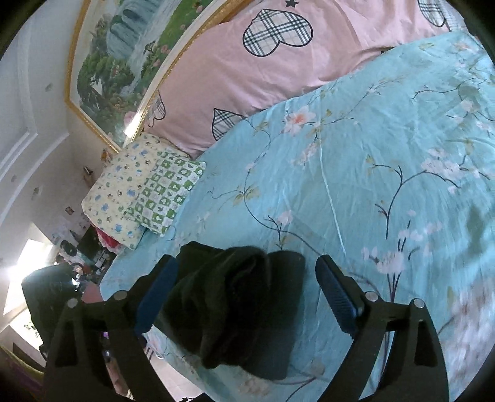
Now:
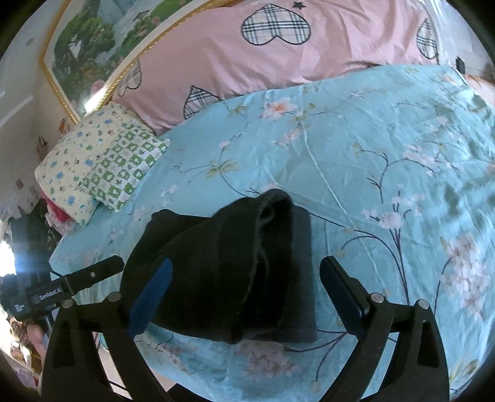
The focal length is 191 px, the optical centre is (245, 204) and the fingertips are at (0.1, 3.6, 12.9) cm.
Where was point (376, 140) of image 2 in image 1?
[392, 148]
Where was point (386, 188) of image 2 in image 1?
[394, 217]
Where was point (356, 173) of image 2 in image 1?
[364, 198]
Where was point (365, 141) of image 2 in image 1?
[380, 152]
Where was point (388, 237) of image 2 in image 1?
[383, 284]
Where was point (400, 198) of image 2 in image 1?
[409, 230]
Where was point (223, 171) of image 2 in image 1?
[247, 198]
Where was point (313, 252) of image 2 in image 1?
[306, 294]
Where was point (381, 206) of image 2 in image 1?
[384, 242]
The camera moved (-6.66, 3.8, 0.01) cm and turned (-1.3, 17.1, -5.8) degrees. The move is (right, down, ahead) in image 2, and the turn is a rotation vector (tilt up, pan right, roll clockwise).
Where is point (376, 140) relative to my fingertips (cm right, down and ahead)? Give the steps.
Match in image 1: (392, 148)
Lens distortion: noticeable, but triangulation still works here
Without the rotation = (392, 148) rotated by (1.3, -17.1, 5.8) degrees = (321, 163)
Disparity in x = 321 − 376 = -55 px
Pixels from centre = 321 − 245 = 76 px
Depth = (focal length × move right − pixels from centre × move ahead) / disparity = (191 × (-6.66) − 76 × 0.01) / (-55) = (-1272.06 − 0.76) / (-55) = -1272.82 / (-55) = 23.1 cm
Right of the camera ≈ 20.2 cm
Down from the camera ≈ -9.9 cm
Offset = (right, down, depth) − fingertips = (20.2, -9.9, 23.1) − (0.1, 3.6, 12.9) = (20.1, -13.5, 10.2) cm
Between the fingers? no
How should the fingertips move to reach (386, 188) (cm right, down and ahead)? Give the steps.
Match in image 1: (394, 217)
Lens distortion: too large to triangulate
Estimated depth ≈ 16.9 cm
Right of the camera ≈ 15.6 cm
Down from the camera ≈ -1.8 cm
Offset = (right, down, depth) − fingertips = (15.6, -1.8, 16.9) − (0.1, 3.6, 12.9) = (15.5, -5.4, 4.0) cm
Between the fingers? no
